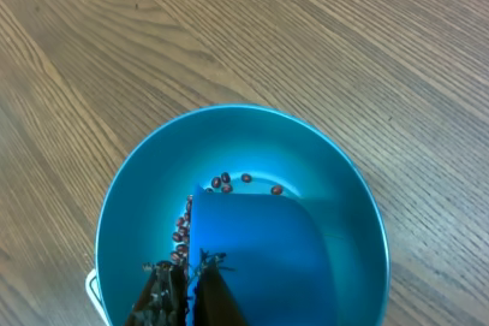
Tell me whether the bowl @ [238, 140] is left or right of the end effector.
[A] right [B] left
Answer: [A]
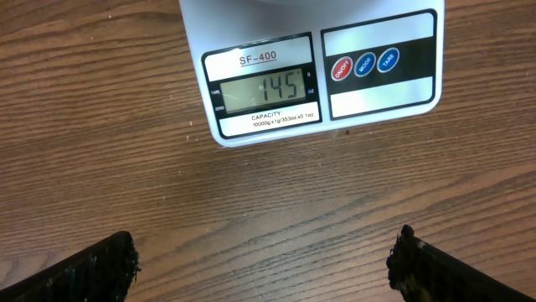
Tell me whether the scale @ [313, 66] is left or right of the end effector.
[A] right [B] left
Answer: [A]
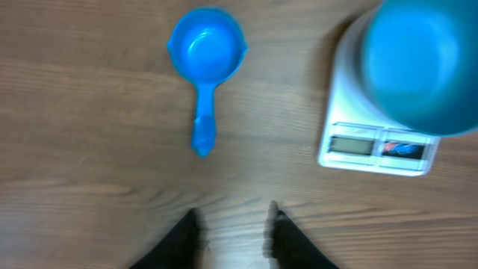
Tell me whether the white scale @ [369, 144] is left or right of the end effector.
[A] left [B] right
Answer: [B]
